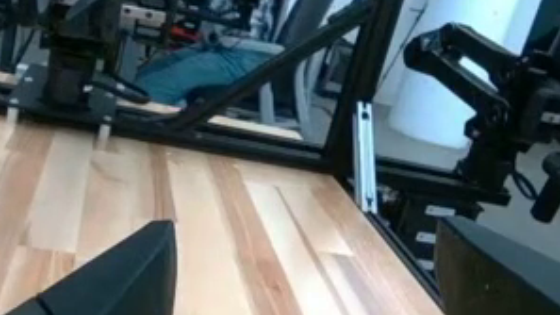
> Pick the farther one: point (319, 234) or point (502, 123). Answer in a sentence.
Point (502, 123) is further.
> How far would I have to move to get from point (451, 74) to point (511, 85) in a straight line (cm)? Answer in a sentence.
It comes to 9.7 centimeters.
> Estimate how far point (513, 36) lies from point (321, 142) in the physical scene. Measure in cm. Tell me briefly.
Around 310.0 centimeters.
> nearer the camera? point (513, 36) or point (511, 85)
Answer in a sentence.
The closer one is point (511, 85).
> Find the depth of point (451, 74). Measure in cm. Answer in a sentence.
The depth is 91.8 centimeters.
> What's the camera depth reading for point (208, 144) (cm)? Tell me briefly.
Maybe 80.3 centimeters.
